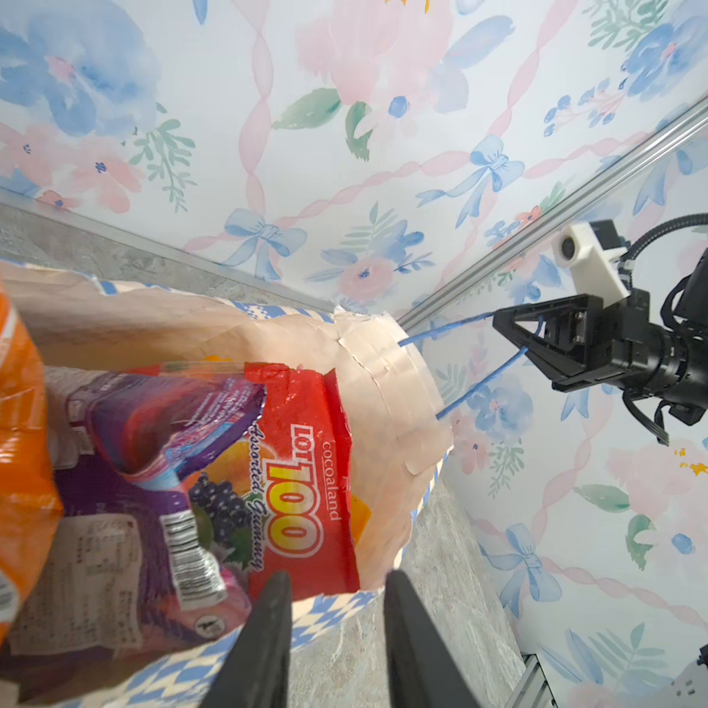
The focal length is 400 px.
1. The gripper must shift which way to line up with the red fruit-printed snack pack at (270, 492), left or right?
Confirmed: left.
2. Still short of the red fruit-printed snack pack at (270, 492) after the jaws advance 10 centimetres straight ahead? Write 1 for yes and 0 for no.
0
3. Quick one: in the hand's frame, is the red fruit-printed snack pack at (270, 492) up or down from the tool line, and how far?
It's 4.3 centimetres down in the gripper's frame.
